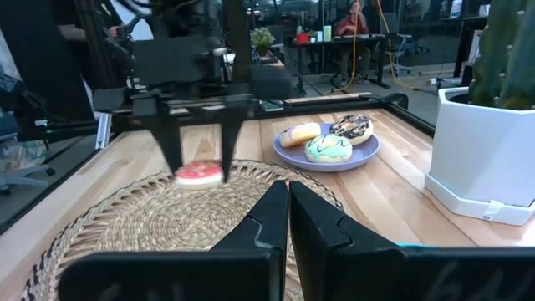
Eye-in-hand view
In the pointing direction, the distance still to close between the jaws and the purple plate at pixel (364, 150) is 37.2 centimetres.
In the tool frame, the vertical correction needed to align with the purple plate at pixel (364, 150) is 11.9 centimetres down.
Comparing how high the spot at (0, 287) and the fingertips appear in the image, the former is lower.
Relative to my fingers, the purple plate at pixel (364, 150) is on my right.
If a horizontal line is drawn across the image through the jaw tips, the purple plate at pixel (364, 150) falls above it.
